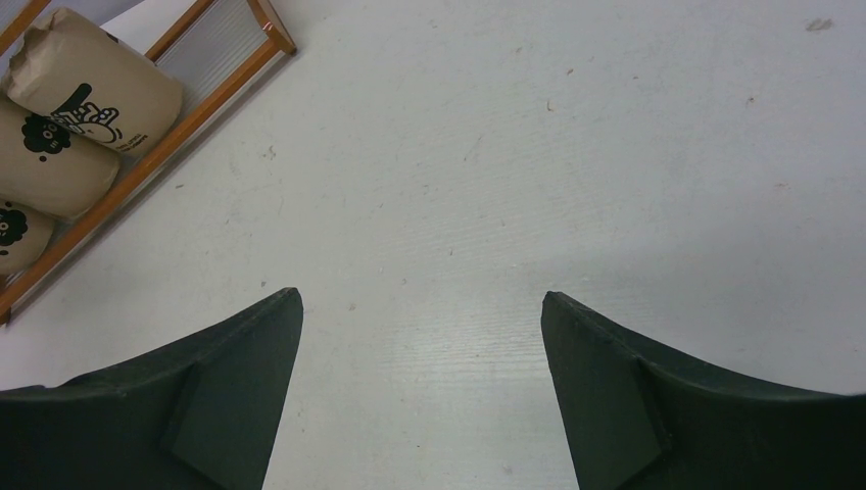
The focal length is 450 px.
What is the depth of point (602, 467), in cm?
9.8
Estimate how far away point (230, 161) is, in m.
0.433
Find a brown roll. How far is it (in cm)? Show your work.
Location: (80, 79)
Endpoints: (71, 130), (118, 42)
Apparent span = sqrt((118 - 71)^2 + (130 - 42)^2) = 100 px
Physical span: about 9.5 cm
Depth = focal length * physical span / apparent span = 450 * 9.5 / 100 = 42.8 cm
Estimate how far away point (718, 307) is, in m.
0.218
